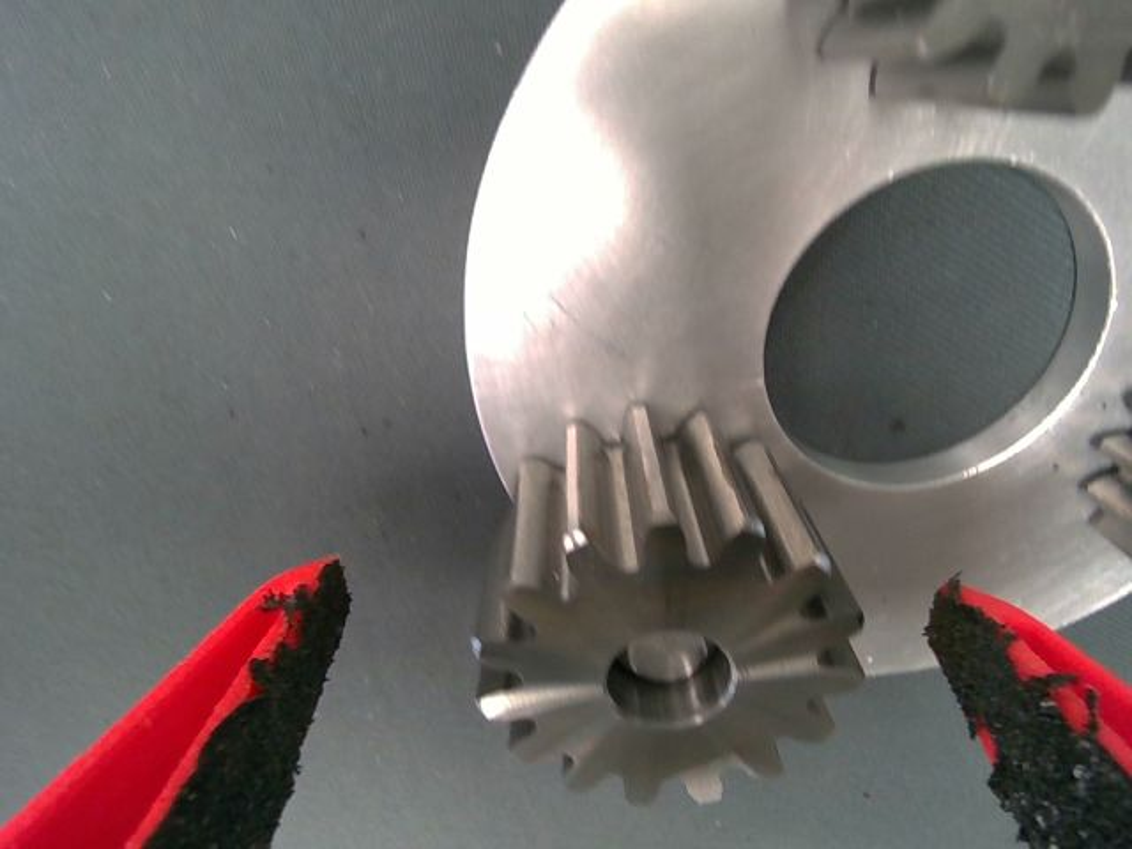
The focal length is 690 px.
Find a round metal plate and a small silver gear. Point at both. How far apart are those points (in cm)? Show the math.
Round metal plate: pixel (681, 142), depth ≈ 8.4 cm
Small silver gear: pixel (669, 618), depth ≈ 8.3 cm
Offset in the image plane ≈ 5.8 cm
Depth offset = 8.4 - 8.3 = 0.1 cm
Distance = sqrt(offset in the image plane^2 + depth offset^2) = sqrt(5.8^2 + 0.1^2) = 5.8 cm
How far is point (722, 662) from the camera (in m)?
0.091
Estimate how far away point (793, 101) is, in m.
0.083
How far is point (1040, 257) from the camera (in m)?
0.103
